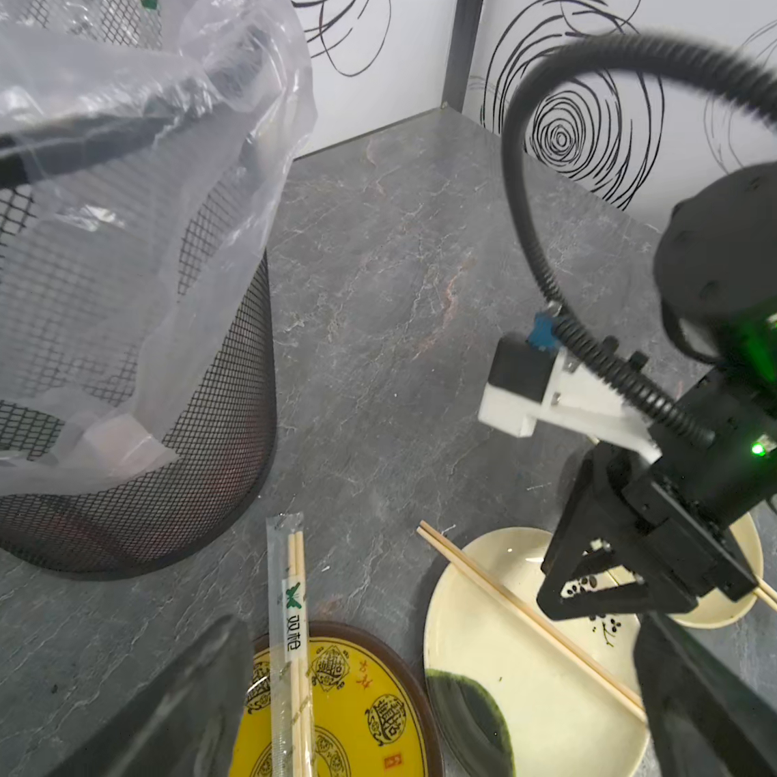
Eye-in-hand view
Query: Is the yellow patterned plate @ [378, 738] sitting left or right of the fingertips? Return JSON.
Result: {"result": "left"}
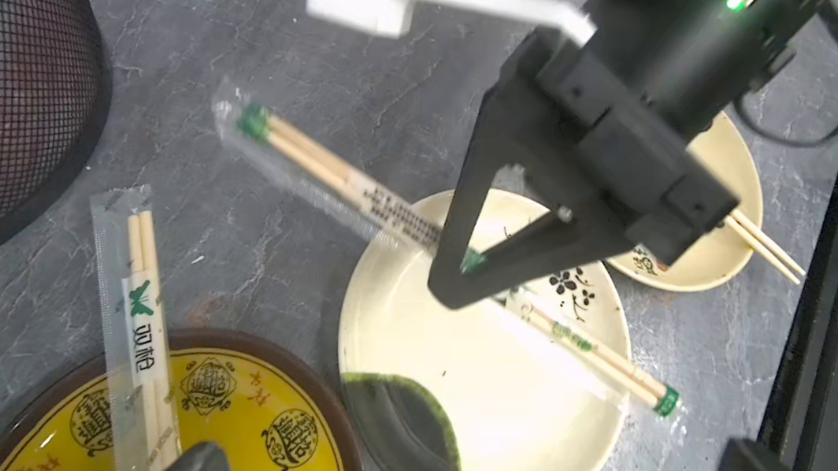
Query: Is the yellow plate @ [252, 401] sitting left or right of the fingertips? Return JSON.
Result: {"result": "left"}
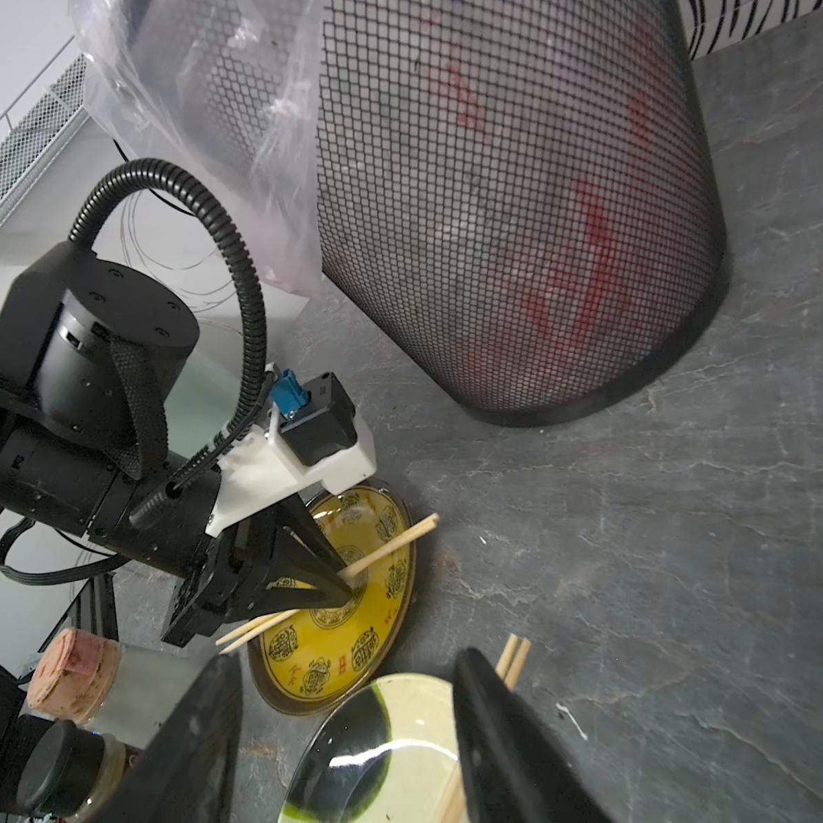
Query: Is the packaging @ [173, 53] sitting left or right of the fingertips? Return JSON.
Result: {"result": "left"}
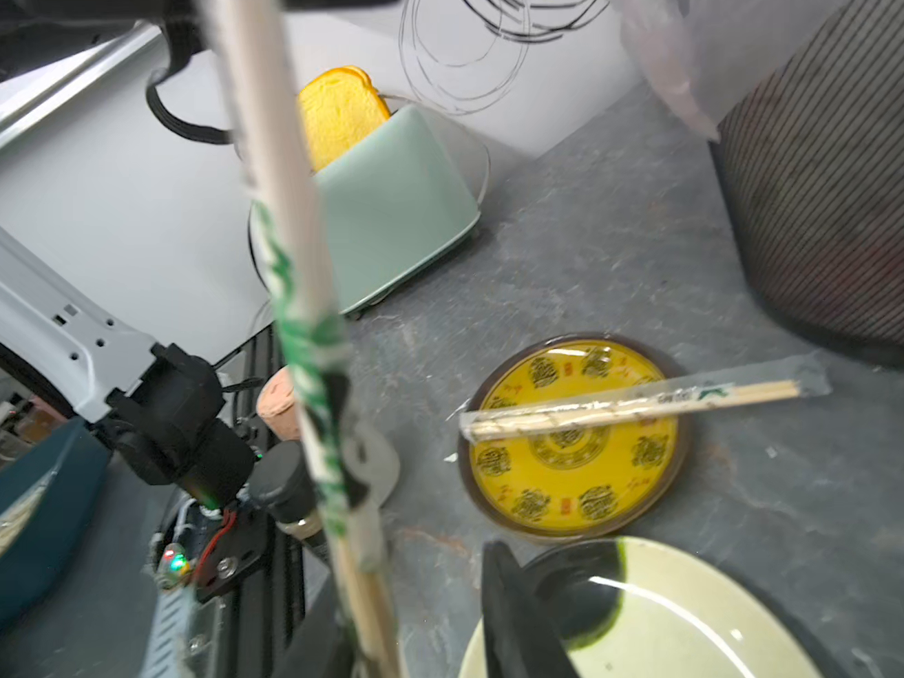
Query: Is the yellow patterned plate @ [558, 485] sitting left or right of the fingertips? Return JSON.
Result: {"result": "right"}
